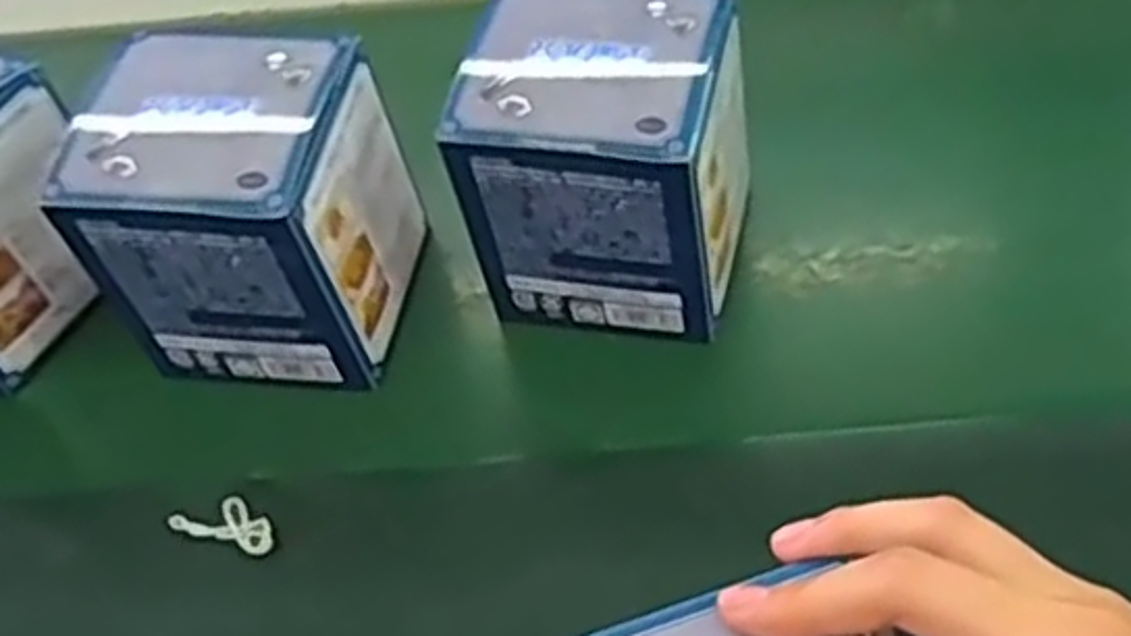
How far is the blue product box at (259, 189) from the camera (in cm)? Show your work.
Edge pixels: (42, 209), (424, 209)
Actual size ≈ 13.0 cm
Size in the image = 424 - 42 = 382 px
Focal length ≈ 1280 px
Depth = focal length · actual size / size in the image = 1280 · 13.0 / 382 = 43.6 cm
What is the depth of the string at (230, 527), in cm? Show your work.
Edge pixels: (170, 514), (276, 547)
Actual size ≈ 3.6 cm
Size in the image = √((276 - 170)² + (547 - 514)²) = 111 px
Depth = focal length · actual size / size in the image = 1280 · 3.6 / 111 = 41.5 cm
